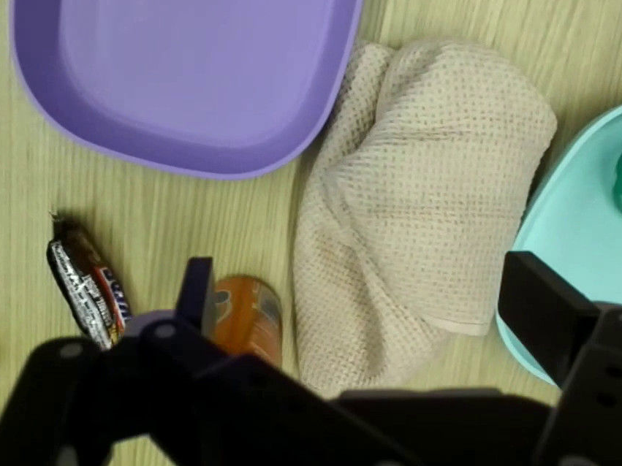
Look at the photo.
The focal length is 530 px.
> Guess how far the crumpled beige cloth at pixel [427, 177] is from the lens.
270 mm
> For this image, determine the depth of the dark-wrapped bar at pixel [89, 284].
323 mm
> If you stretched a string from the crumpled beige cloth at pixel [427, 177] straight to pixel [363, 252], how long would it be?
62 mm
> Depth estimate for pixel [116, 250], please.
342 mm
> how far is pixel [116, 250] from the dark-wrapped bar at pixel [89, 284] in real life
30 mm
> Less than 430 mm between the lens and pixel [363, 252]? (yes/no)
yes
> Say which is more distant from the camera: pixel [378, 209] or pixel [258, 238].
pixel [258, 238]
